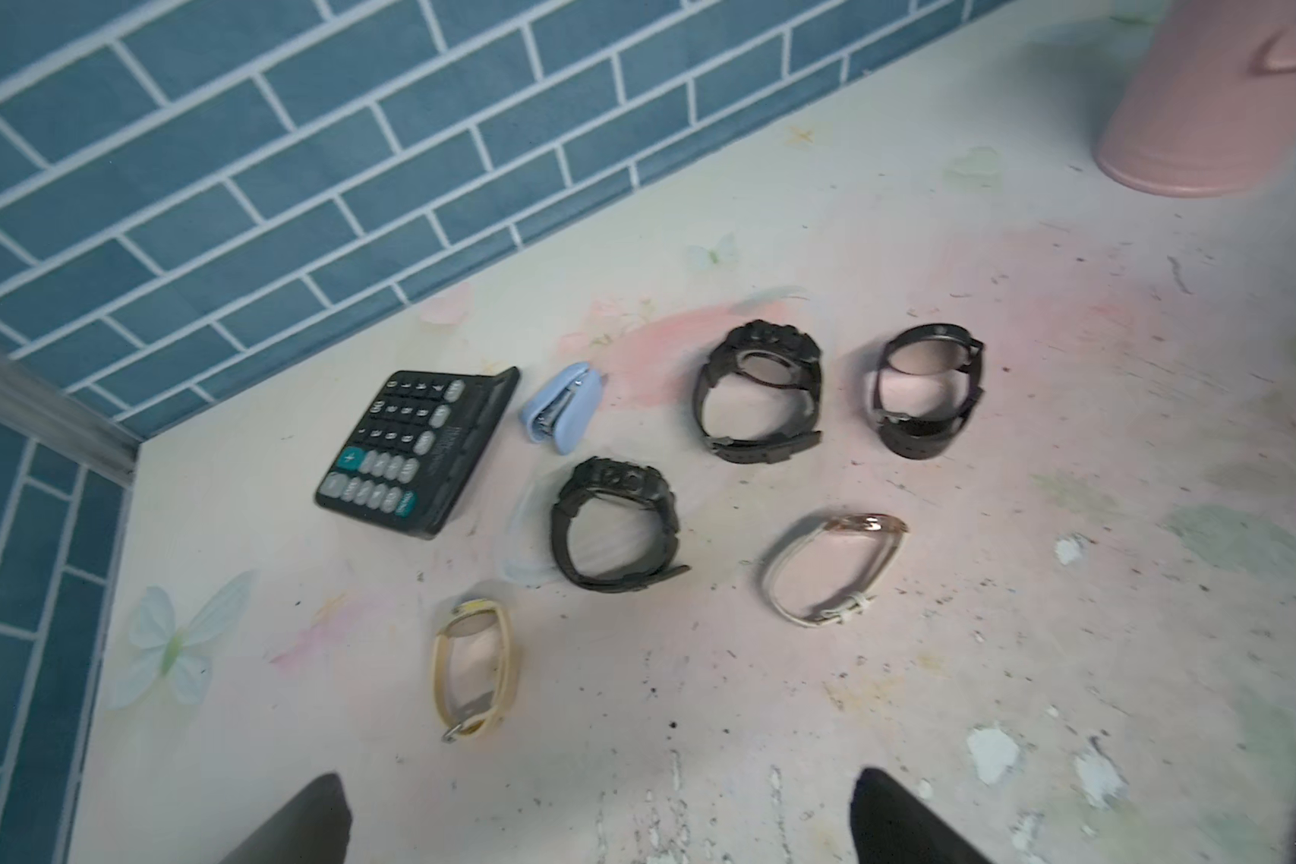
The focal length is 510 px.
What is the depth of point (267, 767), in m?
0.285
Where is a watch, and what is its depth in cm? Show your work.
Position in the image: (601, 476)
Opposite edges: (551, 537), (675, 511)
Apparent span = sqrt((675 - 551)**2 + (537 - 511)**2) = 127 px
Physical span ~ 7.2 cm
Distance = focal length * physical span / apparent span = 510 * 7.2 / 127 = 28.9 cm
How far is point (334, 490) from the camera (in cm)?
35.4
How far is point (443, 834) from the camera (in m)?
0.248
